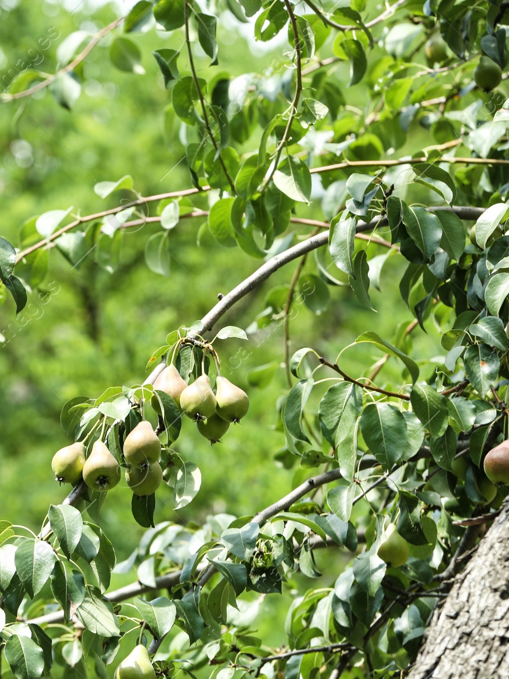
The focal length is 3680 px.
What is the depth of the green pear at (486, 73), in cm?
506.7
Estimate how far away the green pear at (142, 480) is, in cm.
462.5
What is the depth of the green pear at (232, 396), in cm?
466.5
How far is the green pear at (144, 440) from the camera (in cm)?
458.9
